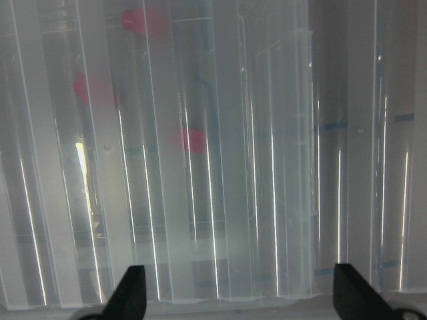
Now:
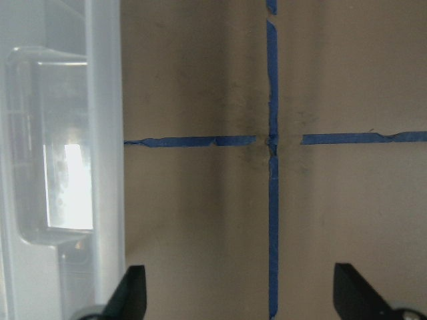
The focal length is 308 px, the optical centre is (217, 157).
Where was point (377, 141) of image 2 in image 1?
out of view
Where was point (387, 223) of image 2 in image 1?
out of view
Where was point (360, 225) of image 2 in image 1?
out of view
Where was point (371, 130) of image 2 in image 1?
out of view
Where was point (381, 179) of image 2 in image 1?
out of view
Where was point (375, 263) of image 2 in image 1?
out of view
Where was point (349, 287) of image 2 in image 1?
on the gripper
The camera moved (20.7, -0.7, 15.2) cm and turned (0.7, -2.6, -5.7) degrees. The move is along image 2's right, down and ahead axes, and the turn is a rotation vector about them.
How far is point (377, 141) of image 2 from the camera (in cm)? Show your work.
In image 1: out of view, so can't triangulate
Depth ≈ 30.7 cm
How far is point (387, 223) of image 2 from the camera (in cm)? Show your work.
In image 1: out of view, so can't triangulate
Depth ≈ 31.8 cm
